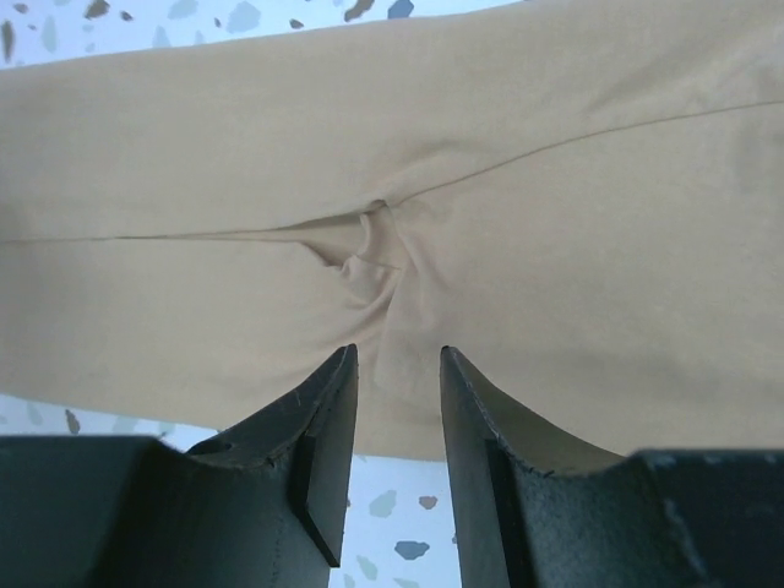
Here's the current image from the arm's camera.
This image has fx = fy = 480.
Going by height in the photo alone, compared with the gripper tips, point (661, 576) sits lower.
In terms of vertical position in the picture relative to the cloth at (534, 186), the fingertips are further down.
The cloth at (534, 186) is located 12.3 cm from the end effector's fingertips.
